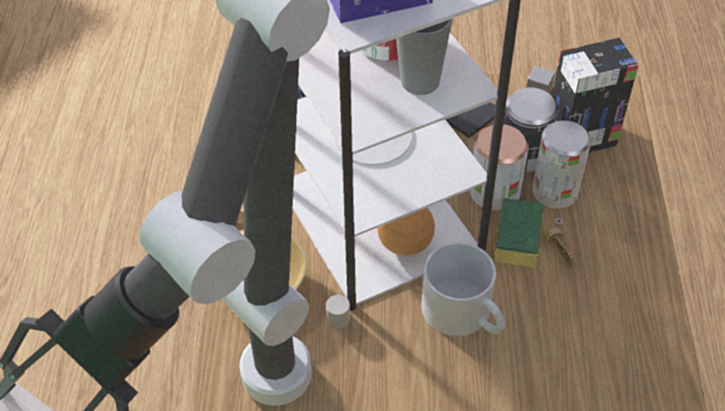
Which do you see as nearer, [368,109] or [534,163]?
[368,109]

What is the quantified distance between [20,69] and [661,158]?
5.500 ft

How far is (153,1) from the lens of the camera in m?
2.897

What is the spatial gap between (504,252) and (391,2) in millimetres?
472

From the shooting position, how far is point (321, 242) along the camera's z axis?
4.713ft

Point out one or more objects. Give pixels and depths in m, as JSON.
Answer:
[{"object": "mug", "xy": [460, 281], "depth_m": 1.394}, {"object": "cylinder", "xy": [338, 312], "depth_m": 1.329}]

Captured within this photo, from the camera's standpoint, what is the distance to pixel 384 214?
50.18 inches

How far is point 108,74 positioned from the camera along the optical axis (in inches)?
106.71

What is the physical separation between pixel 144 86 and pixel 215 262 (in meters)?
1.932

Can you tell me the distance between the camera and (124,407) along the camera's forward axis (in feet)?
3.062

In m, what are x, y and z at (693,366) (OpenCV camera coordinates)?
(0.426, 0.206, 1.313)

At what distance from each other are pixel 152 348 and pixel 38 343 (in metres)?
0.246

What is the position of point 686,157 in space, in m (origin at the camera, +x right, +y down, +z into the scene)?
(0.796, -0.116, 2.505)

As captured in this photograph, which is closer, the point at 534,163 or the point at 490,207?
the point at 490,207

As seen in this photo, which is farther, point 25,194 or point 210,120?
point 25,194

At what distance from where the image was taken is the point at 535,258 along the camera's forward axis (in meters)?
1.394

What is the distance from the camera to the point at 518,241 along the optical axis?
139.6cm

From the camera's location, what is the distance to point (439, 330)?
1345 mm
